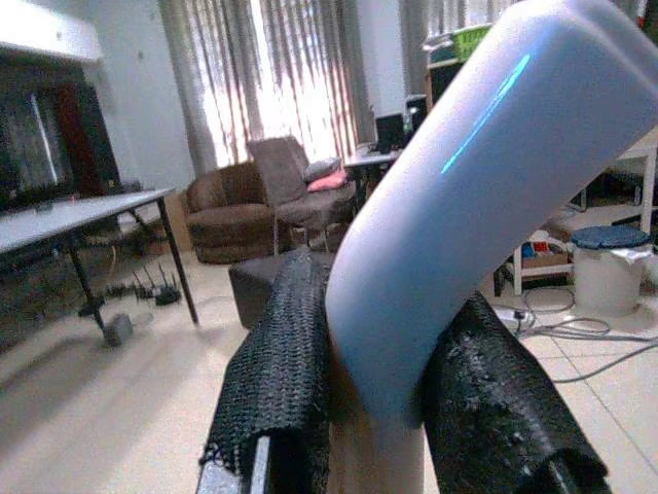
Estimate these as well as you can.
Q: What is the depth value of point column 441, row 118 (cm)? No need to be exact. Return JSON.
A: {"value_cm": 6}
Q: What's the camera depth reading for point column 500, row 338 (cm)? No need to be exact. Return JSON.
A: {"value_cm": 6}
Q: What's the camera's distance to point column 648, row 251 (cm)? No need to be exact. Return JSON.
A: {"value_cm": 128}
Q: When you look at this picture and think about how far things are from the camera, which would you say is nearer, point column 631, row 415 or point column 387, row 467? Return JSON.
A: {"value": "point column 387, row 467"}
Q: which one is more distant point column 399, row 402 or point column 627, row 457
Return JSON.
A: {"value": "point column 627, row 457"}
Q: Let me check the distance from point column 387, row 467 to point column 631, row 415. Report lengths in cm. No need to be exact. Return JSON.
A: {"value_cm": 121}
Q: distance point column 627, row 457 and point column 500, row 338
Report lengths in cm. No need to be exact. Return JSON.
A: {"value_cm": 113}
